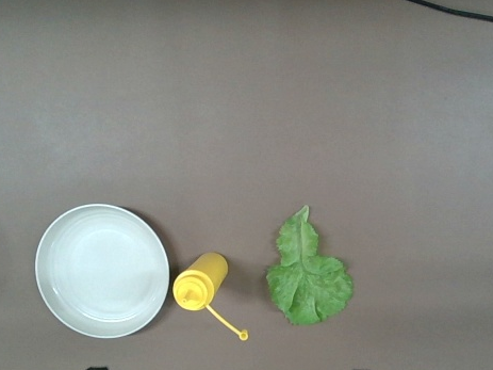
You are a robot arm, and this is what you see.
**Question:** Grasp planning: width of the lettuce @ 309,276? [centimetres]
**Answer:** 9.4 cm

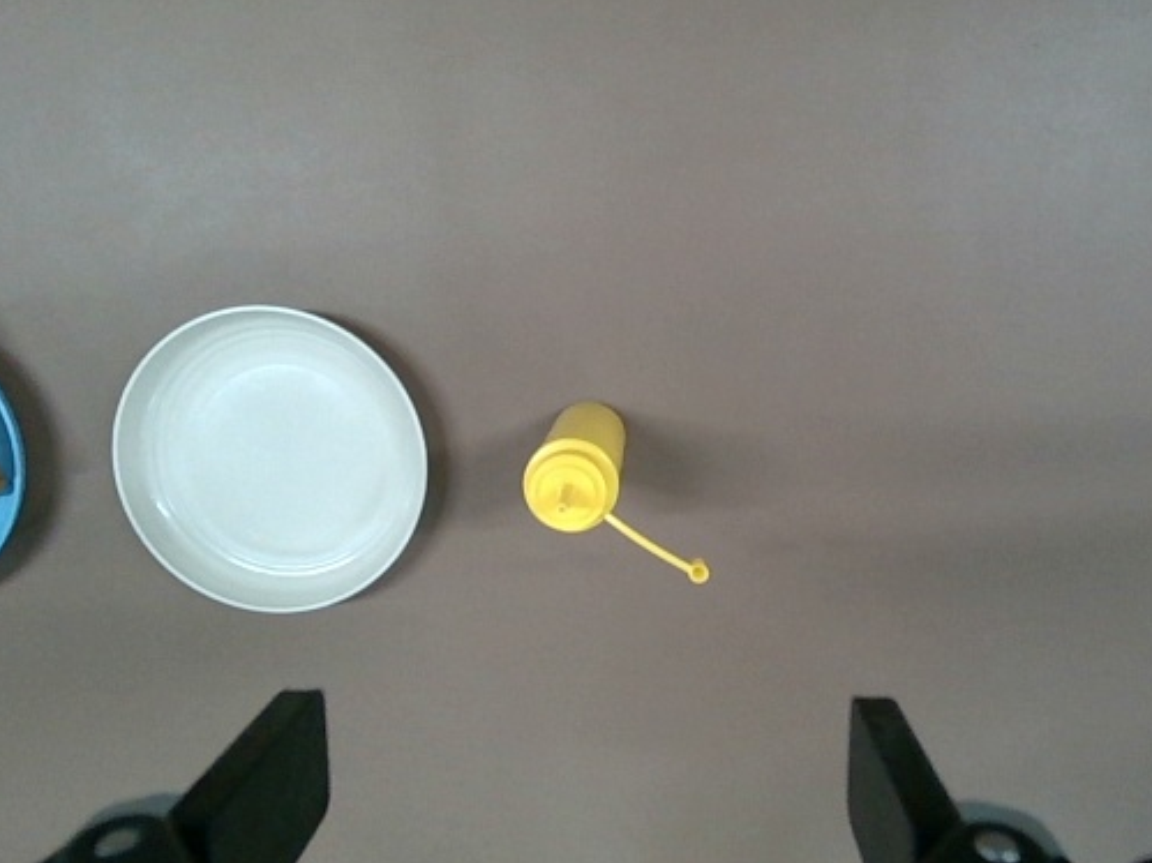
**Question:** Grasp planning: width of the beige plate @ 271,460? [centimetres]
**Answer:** 20.1 cm

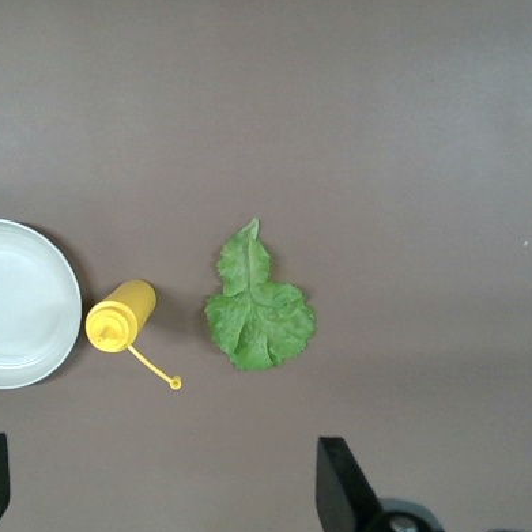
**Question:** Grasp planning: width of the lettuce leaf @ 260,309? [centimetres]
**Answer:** 9.9 cm

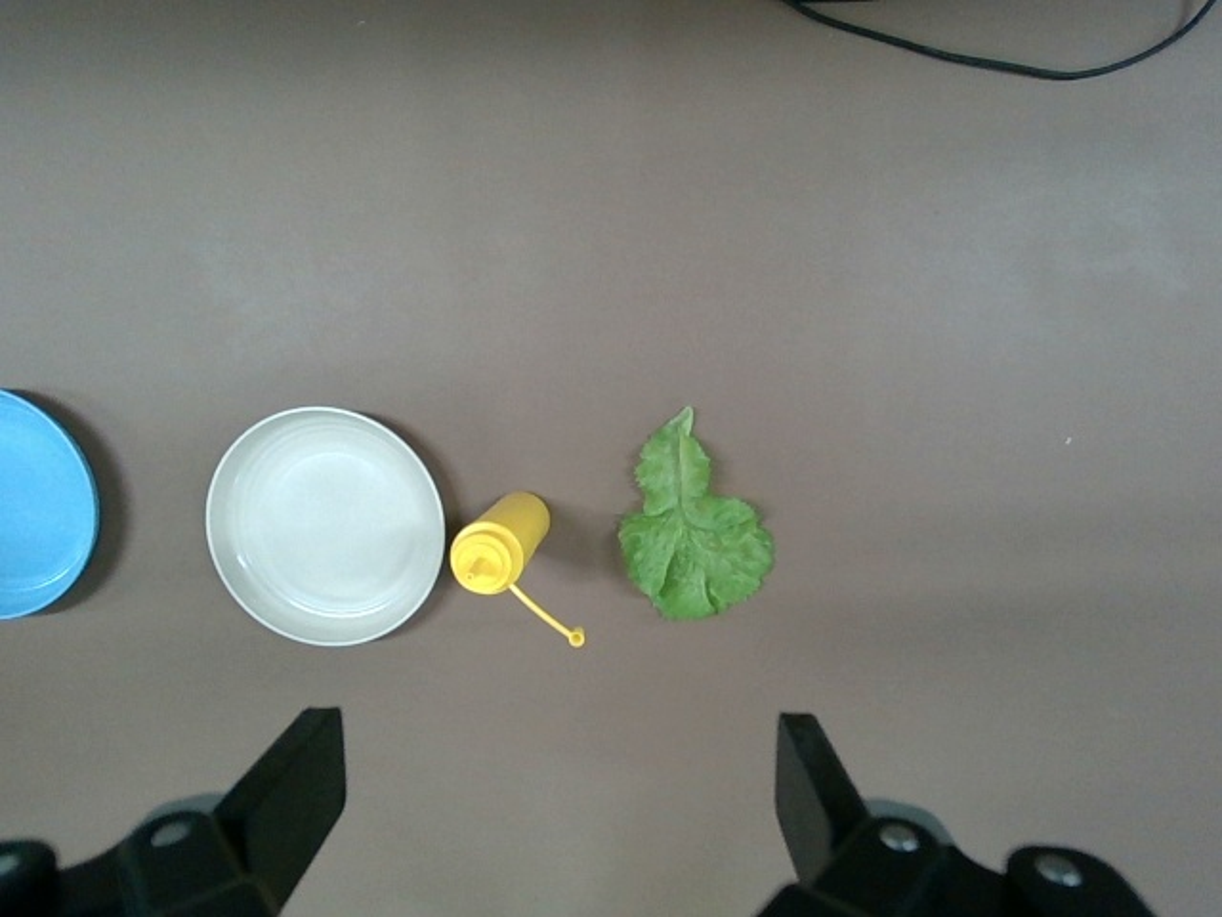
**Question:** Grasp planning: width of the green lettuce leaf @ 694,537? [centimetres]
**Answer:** 9.6 cm

